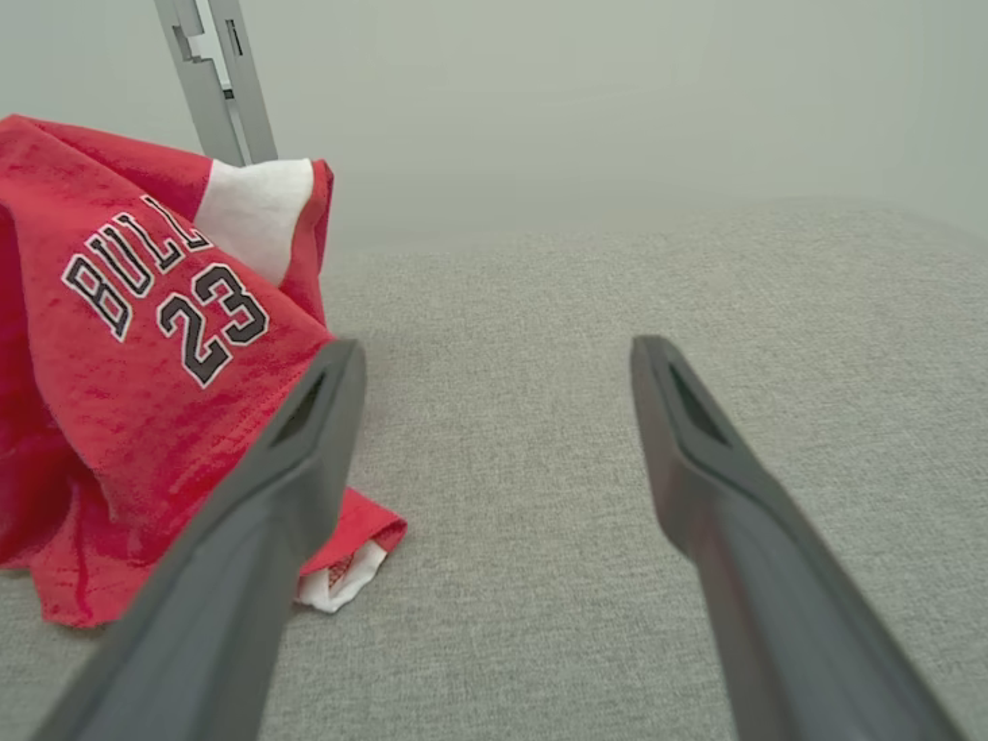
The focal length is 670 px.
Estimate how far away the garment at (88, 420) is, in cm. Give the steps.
Actual span ≈ 16.2 cm
Opposite edges: (58, 622), (130, 140)
Span in pixels = √((130 - 58)² + (622 - 140)²) = 487 px
Distance = focal length · actual span / span in pixels = 670 · 16.2 / 487 = 22.3 cm
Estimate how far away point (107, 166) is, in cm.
22.1
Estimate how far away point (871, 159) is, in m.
0.79
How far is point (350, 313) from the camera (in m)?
0.38
